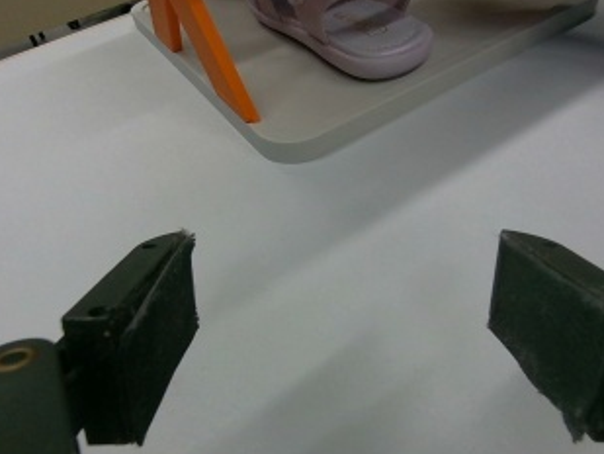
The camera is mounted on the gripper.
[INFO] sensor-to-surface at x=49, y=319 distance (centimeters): 16.3
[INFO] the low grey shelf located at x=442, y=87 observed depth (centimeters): 22.3
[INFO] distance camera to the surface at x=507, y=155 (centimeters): 18.9
